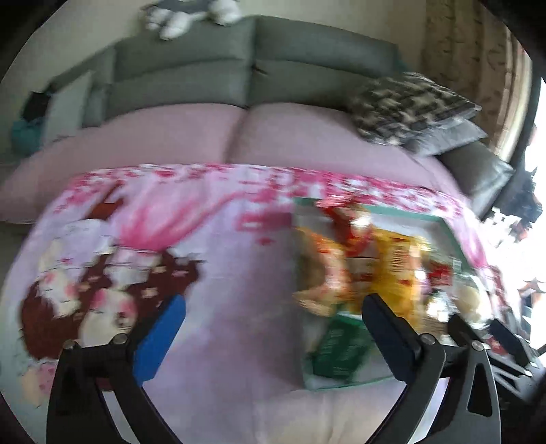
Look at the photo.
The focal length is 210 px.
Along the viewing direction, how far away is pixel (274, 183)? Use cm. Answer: 34.3 cm
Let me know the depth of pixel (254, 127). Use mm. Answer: 535 mm
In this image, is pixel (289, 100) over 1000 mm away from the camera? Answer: No
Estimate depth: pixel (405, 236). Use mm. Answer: 180 mm
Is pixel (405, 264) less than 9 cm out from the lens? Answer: No
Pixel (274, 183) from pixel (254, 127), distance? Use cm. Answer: 29.4 cm
